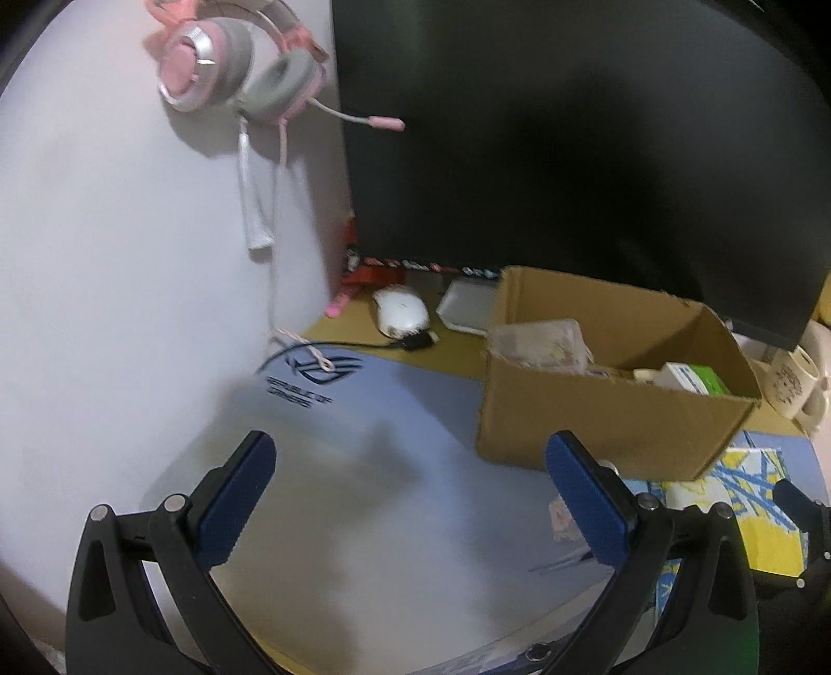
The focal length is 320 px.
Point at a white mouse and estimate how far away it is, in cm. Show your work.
Position in the image: (402, 312)
Edges: (377, 318), (422, 302)
Span in pixels = sqrt((422 - 377)**2 + (318 - 302)**2) = 48 px
Real span ~ 6.2 cm
Depth = focal length * real span / span in pixels = 320 * 6.2 / 48 = 41.3 cm
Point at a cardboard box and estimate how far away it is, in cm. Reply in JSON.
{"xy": [656, 434], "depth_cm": 16.7}
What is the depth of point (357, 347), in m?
0.386
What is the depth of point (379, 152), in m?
0.272
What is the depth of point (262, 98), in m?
0.233
